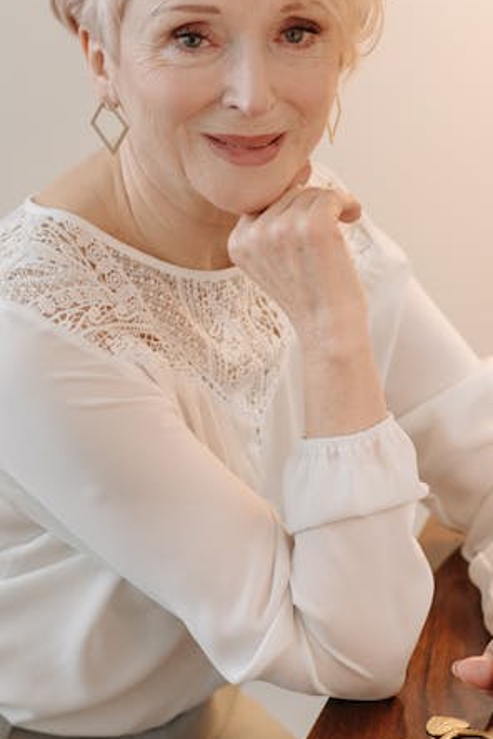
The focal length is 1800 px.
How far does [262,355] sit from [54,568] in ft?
0.90

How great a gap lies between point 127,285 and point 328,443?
247 mm

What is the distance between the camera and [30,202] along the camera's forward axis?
149 centimetres

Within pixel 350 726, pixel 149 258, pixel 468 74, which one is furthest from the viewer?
pixel 468 74

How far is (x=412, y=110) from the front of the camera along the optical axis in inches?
106

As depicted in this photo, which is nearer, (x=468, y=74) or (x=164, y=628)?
(x=164, y=628)

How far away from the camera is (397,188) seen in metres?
2.73

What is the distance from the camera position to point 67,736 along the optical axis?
1504 mm

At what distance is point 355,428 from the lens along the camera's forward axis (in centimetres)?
131

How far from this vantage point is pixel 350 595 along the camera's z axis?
129 cm

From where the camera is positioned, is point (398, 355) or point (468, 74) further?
point (468, 74)

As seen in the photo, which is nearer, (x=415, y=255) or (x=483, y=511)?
(x=483, y=511)

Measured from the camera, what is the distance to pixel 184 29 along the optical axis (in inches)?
54.5

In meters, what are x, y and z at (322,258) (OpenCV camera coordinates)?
(0.06, -0.09, 1.39)

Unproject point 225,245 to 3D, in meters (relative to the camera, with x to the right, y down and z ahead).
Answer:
(-0.02, -0.11, 1.57)

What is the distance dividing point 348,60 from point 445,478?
386 mm

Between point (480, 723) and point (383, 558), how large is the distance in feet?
0.45

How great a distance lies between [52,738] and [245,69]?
574 mm

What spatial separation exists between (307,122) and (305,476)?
1.05 ft

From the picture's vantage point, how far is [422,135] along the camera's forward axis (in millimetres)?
2709

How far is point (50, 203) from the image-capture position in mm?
1484

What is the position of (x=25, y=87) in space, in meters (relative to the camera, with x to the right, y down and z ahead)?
(-0.34, -0.44, 2.77)

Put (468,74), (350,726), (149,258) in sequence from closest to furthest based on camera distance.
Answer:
(350,726), (149,258), (468,74)
